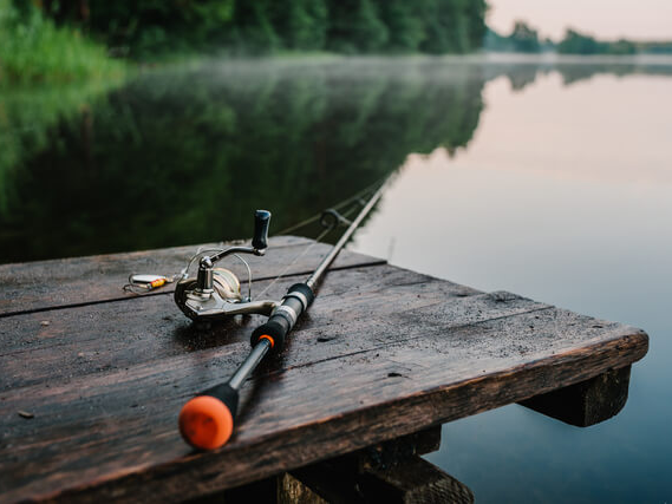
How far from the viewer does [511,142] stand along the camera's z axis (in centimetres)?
1051

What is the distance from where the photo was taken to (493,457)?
240cm

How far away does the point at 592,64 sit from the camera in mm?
51895

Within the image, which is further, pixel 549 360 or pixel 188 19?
pixel 188 19

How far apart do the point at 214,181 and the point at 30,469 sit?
5.83 meters

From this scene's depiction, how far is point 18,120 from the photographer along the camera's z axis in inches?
363

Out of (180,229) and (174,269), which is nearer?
(174,269)

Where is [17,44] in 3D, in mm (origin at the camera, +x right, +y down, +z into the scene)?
(-5046, -3289, 11887)

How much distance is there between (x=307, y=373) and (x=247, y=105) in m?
12.9

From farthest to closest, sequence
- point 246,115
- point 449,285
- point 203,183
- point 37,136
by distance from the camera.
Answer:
point 246,115, point 37,136, point 203,183, point 449,285

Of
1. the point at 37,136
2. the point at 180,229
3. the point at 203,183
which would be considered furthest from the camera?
the point at 37,136

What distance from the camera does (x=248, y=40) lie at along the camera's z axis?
37.9 meters

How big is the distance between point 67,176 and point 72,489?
5.95 meters

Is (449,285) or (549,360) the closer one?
(549,360)

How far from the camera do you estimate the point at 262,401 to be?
139 centimetres

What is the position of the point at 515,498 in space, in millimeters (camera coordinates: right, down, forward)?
(522, 717, 2202)

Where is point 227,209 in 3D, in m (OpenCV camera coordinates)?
(-0.83, -0.33, 5.78)

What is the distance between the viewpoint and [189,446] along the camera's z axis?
1212 millimetres

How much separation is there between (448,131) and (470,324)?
32.9 ft

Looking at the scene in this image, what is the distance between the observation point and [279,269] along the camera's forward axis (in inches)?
97.1

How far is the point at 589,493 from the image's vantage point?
2.25m

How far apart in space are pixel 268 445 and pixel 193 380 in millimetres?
299

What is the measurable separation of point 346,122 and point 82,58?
6246 millimetres
